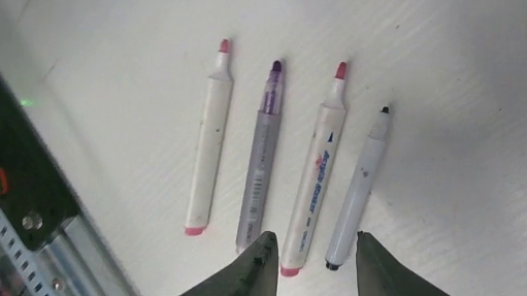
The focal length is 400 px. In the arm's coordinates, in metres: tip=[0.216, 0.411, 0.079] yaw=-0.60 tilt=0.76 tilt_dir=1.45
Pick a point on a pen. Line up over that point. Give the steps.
Pen: pixel (351, 215)
Where the gripper would land: (360, 207)
Gap right in the picture ~ -0.004 m
Gap up in the picture ~ -0.004 m
Picture right, in the arm's axes = (cos(yaw), sin(yaw)) = (cos(-0.60), sin(-0.60)) = (0.825, -0.565)
Picture up, in the arm's axes = (-sin(yaw), cos(yaw)) = (0.565, 0.825)
Move = gap right * picture right + gap up * picture up = -0.004 * (0.825, -0.565) + (-0.004) * (0.565, 0.825) = (-0.006, -0.001) m
New position = tip + move = (0.216, 0.411) + (-0.006, -0.001) = (0.210, 0.410) m
Length of the move = sqrt((-0.006)**2 + (-0.001)**2) = 0.006 m
Lined up before the move (within 0.02 m)? 0.006 < 0.02, so yes
